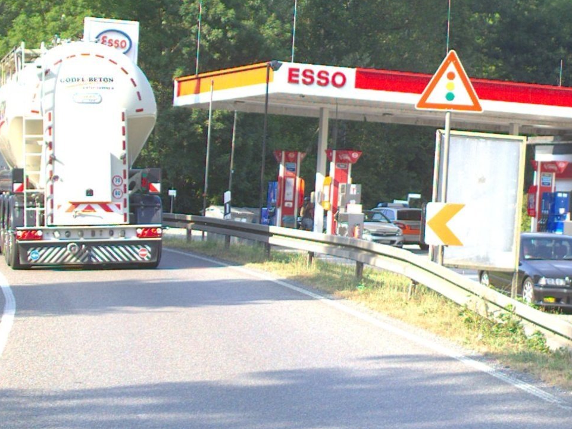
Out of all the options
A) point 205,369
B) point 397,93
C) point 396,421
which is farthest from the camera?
point 397,93

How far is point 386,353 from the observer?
18215 mm

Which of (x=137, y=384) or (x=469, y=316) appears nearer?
(x=137, y=384)

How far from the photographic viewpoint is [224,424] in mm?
12915

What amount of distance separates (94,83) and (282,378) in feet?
59.8

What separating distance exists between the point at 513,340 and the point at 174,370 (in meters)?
3.69

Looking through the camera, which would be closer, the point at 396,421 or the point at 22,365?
the point at 396,421

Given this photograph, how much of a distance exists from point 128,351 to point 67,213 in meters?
14.6

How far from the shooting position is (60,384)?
1563 cm

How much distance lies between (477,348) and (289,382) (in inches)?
132

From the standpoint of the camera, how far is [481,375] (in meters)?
16.0

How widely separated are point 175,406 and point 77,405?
678 millimetres

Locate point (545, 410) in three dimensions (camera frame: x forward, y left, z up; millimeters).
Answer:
(13682, -1745, -1309)

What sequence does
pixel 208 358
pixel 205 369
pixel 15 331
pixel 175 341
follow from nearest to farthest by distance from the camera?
pixel 205 369 < pixel 208 358 < pixel 175 341 < pixel 15 331

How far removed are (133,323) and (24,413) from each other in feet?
27.2

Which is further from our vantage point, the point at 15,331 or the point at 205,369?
the point at 15,331

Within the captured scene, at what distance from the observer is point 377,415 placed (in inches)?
526

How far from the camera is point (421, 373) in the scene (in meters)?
16.3

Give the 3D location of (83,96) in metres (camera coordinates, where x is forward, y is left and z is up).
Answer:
(33.49, 3.31, 1.93)

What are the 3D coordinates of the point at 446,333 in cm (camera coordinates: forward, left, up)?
(2020, -160, -118)

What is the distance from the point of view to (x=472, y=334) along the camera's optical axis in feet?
63.9

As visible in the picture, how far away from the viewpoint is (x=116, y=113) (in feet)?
110

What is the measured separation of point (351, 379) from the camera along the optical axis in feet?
52.1
